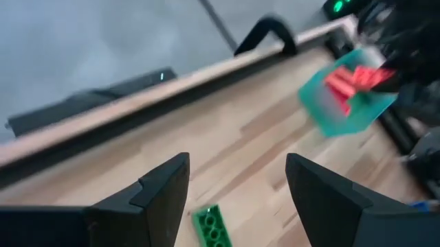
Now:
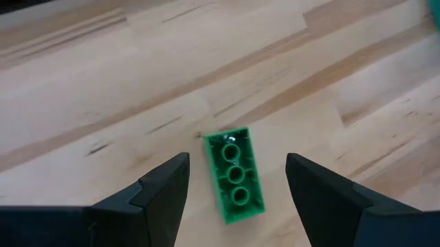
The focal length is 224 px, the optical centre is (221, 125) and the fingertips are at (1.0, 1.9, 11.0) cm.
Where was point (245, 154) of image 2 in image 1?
[218, 221]
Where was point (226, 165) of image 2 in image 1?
[208, 229]
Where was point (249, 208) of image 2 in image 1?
out of view
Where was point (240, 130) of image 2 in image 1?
[214, 206]
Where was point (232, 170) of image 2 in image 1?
[212, 232]
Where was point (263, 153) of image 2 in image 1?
[229, 217]
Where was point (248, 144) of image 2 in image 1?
[219, 214]
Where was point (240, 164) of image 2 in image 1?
[217, 226]
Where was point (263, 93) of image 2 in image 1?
[224, 180]
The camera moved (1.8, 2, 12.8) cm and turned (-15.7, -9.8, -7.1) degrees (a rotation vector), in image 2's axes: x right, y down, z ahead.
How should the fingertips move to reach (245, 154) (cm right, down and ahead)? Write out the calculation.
Same point in image 1: (218, 221)
Lens distortion: small
Corrected for the turn = (218, 221) rotated by (15.7, 9.8, 7.1) degrees = (248, 156)
Parallax in x = 248 - 245 = 3 px, too small to triangulate
Depth ≈ 16.4 cm
Right of the camera = (x - centre x) * depth / focal length = (245 - 221) * 16.4 / 224 = 1.8 cm
Down from the camera = (y - centre y) * depth / focal length = (154 - 125) * 16.4 / 224 = 2.1 cm
From the fingertips = (right, down, depth) - fingertips = (1.8, 2.1, 16.4) - (1.0, 1.9, 11.0) = (0.8, 0.2, 5.4) cm
If I closed now, would that point be between the fingertips? no
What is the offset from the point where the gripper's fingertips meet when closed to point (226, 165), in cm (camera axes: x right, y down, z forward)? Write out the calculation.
Same point in image 1: (208, 229)
Lens distortion: small
Corrected for the turn = (208, 229) rotated by (15.7, 9.8, 7.1) degrees = (238, 161)
Parallax in x = 238 - 226 = 12 px
Pixels from centre = 238 - 221 = 17 px
Depth = (focal length * move right - pixels from centre * move ahead) / parallax = (224 * 1.8 - 17 * 12.8) / 12 = (403.2 - 217.6) / 12 = 185.6 / 12 = 15.5 cm
Right of the camera = (x - centre x) * depth / focal length = (226 - 221) * 15.5 / 224 = 0.3 cm
Down from the camera = (y - centre y) * depth / focal length = (165 - 125) * 15.5 / 224 = 2.8 cm
From the fingertips = (right, down, depth) - fingertips = (0.3, 2.8, 15.5) - (1.0, 1.9, 11.0) = (-0.7, 0.9, 4.5) cm
If I closed now, would that point be between the fingertips? no
